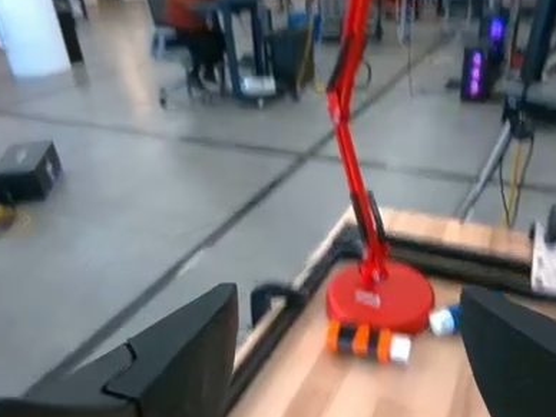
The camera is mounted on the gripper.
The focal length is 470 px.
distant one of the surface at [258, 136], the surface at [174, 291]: The surface at [258, 136]
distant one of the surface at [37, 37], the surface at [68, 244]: The surface at [37, 37]
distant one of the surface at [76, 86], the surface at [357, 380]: The surface at [76, 86]
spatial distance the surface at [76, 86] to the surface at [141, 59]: 0.93 m
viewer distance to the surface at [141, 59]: 5.73 m
